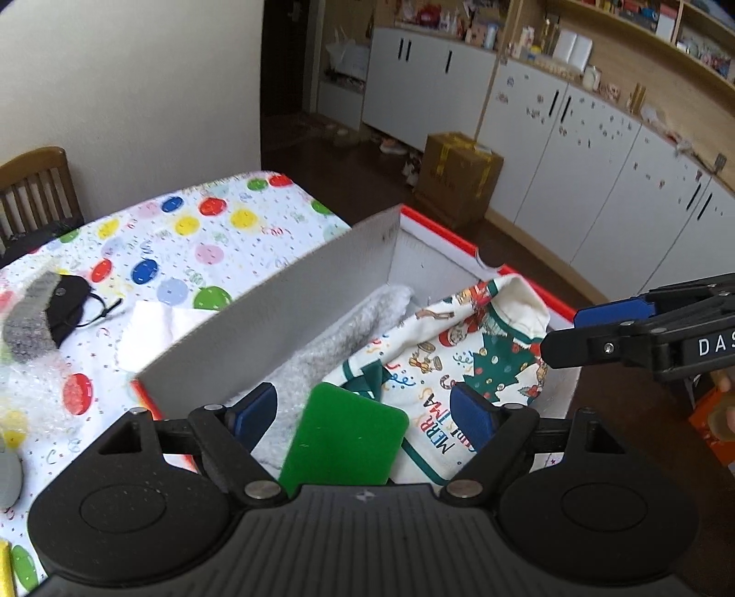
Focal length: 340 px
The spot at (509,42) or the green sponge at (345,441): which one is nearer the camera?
the green sponge at (345,441)
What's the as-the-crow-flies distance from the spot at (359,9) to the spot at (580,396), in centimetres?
approximately 287 cm
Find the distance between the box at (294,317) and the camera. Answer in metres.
approximately 0.28 m
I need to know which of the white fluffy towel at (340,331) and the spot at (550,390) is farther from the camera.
the white fluffy towel at (340,331)
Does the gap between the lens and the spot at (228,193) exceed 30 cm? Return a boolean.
true
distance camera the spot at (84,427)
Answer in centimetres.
approximately 22 cm
